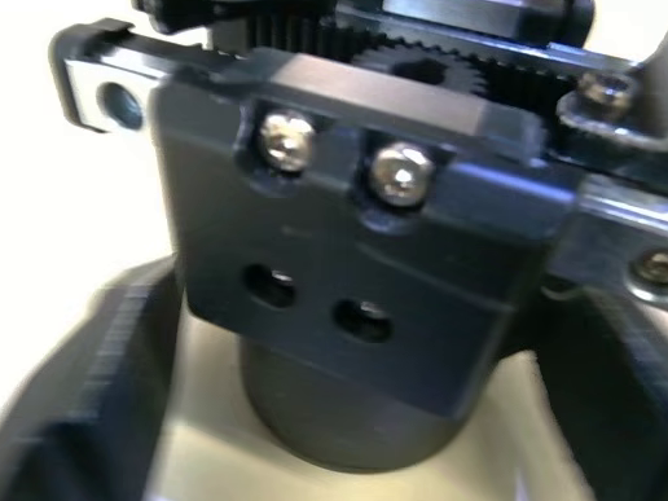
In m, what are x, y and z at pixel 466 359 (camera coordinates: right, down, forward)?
(0.013, 0.011, 0.051)

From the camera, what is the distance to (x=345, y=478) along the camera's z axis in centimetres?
8.7

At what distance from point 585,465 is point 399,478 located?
0.031 m

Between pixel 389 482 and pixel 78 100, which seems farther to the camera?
pixel 389 482

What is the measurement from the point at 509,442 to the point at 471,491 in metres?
0.012

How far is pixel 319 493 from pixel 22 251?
0.281 ft

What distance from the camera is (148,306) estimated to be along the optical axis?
6.7cm

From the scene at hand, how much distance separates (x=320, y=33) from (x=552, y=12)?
30 mm

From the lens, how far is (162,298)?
2.78 inches

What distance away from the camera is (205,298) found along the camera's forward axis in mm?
58

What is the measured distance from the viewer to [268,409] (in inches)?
3.34

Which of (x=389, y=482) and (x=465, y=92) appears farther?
(x=389, y=482)

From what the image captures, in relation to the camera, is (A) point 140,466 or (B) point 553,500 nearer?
(A) point 140,466

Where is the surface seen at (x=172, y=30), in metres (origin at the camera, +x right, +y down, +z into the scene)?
(-0.019, -0.026, 0.059)

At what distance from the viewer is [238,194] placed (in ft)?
0.160

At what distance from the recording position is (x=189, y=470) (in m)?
0.085

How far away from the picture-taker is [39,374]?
0.194 ft

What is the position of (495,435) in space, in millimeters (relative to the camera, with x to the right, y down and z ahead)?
(29, 33, 94)

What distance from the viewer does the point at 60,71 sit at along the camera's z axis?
0.060m

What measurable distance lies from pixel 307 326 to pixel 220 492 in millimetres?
45
